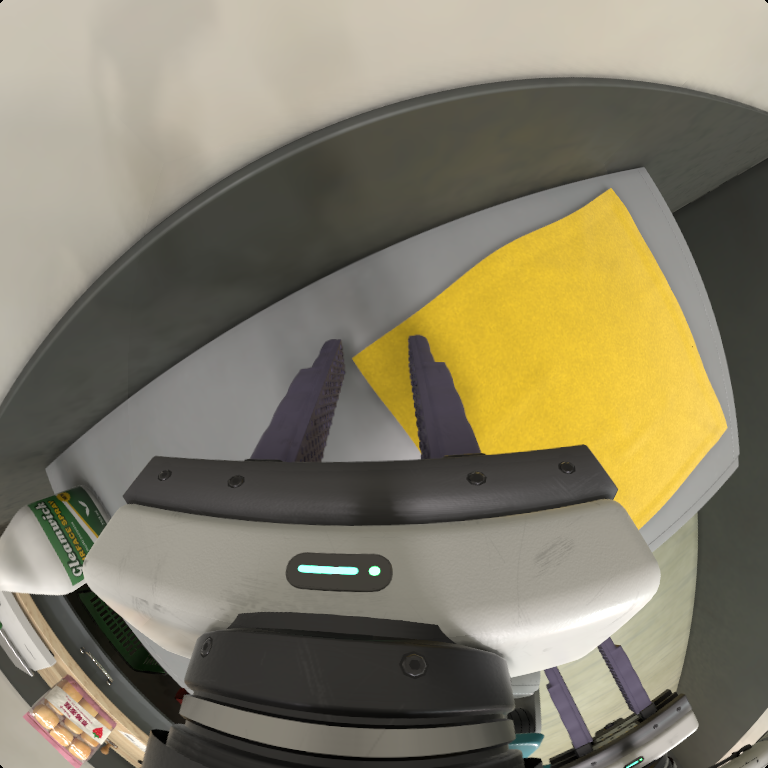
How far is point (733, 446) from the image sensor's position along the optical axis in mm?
247

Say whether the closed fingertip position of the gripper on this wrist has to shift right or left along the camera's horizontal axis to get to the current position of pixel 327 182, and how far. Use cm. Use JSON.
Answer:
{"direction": "left", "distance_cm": 2.3}

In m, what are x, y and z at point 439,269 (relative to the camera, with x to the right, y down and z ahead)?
(0.046, -0.094, 0.255)

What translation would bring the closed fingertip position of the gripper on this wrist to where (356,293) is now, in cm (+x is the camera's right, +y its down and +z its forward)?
(-1.7, -5.5, 5.1)

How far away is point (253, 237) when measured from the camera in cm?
15.6

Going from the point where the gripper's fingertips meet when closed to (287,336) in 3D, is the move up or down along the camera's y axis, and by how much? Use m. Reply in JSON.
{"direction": "up", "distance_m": 0.021}

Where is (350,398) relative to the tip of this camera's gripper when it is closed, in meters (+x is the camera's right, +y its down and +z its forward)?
(-0.022, 0.030, 0.053)

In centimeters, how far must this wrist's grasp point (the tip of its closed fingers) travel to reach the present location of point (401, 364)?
5.1

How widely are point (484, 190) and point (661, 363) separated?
24.3 cm

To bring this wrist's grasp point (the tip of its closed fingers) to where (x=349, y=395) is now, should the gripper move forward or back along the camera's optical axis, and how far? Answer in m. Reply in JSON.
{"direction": "forward", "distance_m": 0.053}

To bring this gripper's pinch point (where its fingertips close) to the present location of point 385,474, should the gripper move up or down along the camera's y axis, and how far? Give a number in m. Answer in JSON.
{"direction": "down", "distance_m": 0.040}

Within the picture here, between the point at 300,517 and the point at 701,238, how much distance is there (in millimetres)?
1374

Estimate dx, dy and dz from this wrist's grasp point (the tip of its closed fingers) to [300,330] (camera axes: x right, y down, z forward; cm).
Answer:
(-6.4, -2.5, 5.3)

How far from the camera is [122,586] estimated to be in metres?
0.04

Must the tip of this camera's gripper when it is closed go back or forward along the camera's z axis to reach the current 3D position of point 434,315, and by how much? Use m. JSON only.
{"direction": "forward", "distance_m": 0.044}

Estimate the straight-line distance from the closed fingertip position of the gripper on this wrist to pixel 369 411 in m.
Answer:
0.07

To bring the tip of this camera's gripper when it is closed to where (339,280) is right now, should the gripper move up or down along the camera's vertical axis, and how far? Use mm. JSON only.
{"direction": "up", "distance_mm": 67}

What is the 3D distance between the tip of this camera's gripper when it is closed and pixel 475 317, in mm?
97

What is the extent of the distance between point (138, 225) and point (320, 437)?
12.7cm

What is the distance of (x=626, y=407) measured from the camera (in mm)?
249
